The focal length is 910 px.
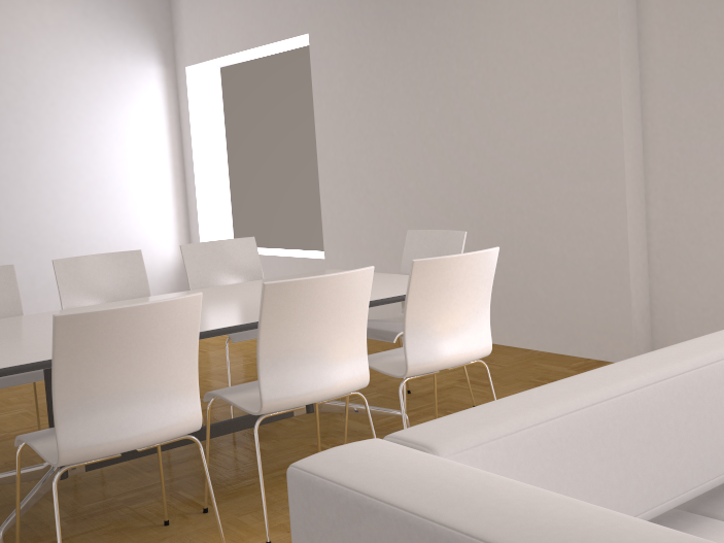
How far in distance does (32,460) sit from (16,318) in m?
0.77

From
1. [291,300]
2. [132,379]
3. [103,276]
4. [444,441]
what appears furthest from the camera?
[103,276]

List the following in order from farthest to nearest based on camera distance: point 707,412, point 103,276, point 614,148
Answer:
point 614,148, point 103,276, point 707,412

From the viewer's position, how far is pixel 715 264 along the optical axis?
16.8ft

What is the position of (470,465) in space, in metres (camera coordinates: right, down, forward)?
(0.17, 0.31, 1.45)

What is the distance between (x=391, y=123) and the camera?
699 centimetres

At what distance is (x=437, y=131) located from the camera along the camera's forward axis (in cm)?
659

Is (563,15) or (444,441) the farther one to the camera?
(563,15)

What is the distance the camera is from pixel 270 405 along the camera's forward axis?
324cm

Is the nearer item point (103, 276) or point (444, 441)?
point (444, 441)

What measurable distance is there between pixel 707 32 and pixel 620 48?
496 mm

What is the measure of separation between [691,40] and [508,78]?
1.29 metres

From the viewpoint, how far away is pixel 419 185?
22.4 feet

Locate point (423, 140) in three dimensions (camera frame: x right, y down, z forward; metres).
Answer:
(0.46, -0.97, 6.72)

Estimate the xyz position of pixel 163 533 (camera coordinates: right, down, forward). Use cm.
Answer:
(-73, 96, 345)

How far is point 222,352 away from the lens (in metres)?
6.81

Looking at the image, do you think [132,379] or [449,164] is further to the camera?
[449,164]

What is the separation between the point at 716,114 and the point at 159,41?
6.41 m

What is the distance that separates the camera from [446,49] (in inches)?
252

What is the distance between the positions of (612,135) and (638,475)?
398 centimetres

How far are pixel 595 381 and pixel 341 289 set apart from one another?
5.40ft

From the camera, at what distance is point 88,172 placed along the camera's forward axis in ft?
30.4

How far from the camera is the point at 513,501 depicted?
1180mm
